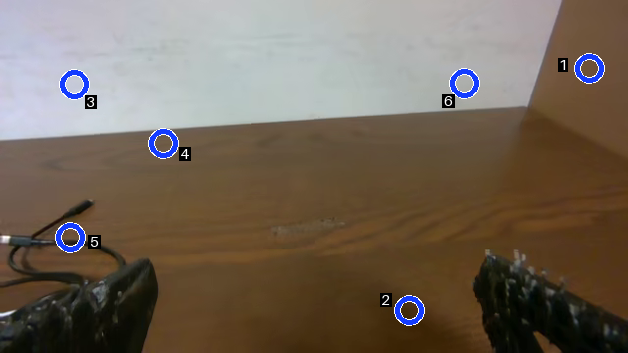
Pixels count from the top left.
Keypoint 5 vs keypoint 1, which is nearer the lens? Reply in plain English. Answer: That would be keypoint 5.
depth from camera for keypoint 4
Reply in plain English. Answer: The depth is 54.0 centimetres.
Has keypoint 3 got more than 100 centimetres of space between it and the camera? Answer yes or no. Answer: No.
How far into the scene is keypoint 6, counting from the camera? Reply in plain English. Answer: About 62.5 centimetres from the camera.
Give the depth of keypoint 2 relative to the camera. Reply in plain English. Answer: Somewhere near 26.8 centimetres.
